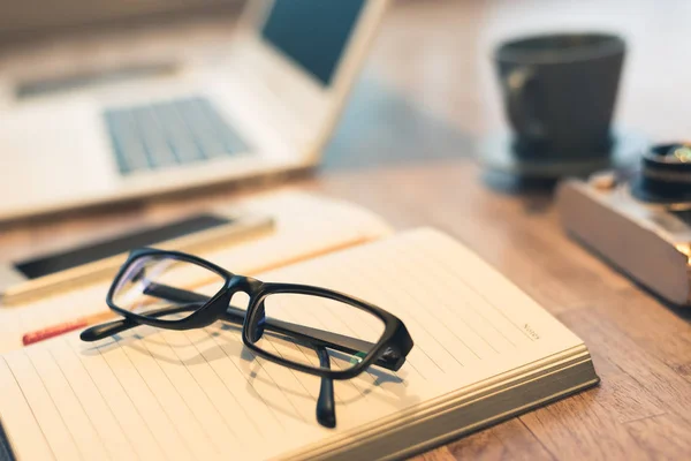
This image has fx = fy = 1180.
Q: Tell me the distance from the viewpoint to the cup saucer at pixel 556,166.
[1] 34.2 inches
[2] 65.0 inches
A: 1
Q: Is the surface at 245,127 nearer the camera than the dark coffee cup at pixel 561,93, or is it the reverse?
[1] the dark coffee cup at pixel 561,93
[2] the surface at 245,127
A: 1
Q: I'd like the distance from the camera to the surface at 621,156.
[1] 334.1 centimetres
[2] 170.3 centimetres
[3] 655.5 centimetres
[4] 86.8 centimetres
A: 4
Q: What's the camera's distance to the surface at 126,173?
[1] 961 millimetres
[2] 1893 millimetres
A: 1
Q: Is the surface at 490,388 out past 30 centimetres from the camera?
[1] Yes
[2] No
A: 1
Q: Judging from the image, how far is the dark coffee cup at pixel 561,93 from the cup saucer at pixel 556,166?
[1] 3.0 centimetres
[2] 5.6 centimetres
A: 2
